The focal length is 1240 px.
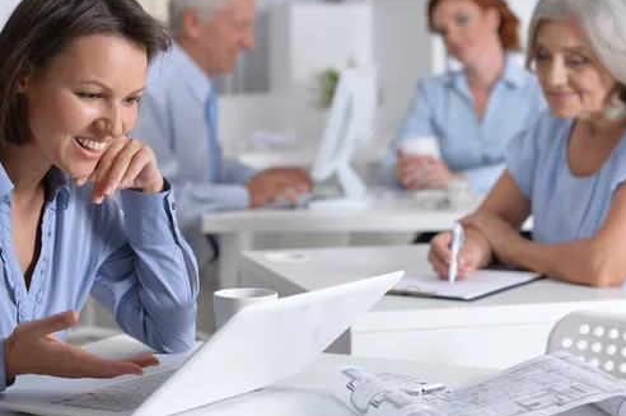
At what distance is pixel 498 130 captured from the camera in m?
4.58

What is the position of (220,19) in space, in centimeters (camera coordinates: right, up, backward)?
(-32, 64, -424)

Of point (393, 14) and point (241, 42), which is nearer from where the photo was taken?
point (241, 42)

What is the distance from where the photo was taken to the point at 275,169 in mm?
3998

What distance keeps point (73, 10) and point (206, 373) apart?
0.61m

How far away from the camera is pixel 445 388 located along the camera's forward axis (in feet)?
5.51

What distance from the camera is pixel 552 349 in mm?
2042

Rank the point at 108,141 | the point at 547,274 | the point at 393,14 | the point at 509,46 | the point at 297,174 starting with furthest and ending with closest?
the point at 393,14 → the point at 509,46 → the point at 297,174 → the point at 547,274 → the point at 108,141

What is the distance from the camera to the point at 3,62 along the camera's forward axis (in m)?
1.80

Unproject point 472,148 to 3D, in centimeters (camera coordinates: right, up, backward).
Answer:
(60, 22, -464)

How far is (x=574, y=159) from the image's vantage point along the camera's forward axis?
2.93m

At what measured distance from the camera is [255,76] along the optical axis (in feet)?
22.7

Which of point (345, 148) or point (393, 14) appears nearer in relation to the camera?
point (345, 148)

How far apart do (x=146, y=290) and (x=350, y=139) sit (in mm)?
2004

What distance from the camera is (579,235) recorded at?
2.85 metres

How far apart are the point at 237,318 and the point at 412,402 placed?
256mm

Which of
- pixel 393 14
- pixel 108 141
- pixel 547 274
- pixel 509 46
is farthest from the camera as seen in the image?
pixel 393 14

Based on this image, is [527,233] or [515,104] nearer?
[527,233]

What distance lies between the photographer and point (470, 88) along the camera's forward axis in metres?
4.66

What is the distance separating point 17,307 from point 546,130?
5.26 ft

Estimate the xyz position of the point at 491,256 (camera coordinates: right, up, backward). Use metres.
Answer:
(0.42, -0.11, -2.89)

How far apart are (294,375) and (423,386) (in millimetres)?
215

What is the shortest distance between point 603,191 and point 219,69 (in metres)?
1.82
